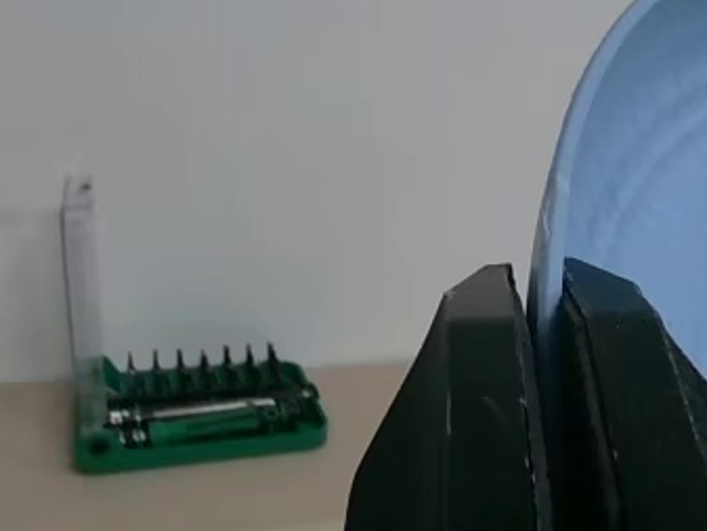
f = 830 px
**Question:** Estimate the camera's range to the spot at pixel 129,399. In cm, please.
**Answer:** Close to 57.6 centimetres.

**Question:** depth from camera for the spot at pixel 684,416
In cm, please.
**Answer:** It's roughly 6.6 centimetres from the lens.

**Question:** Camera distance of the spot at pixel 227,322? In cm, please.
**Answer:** Maybe 66.1 centimetres.

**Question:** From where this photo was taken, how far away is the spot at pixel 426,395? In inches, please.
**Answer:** The spot at pixel 426,395 sits about 2.8 inches away.

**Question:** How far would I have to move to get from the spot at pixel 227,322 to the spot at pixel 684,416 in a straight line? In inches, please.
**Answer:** About 23.9 inches.

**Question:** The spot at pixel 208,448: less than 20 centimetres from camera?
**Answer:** no

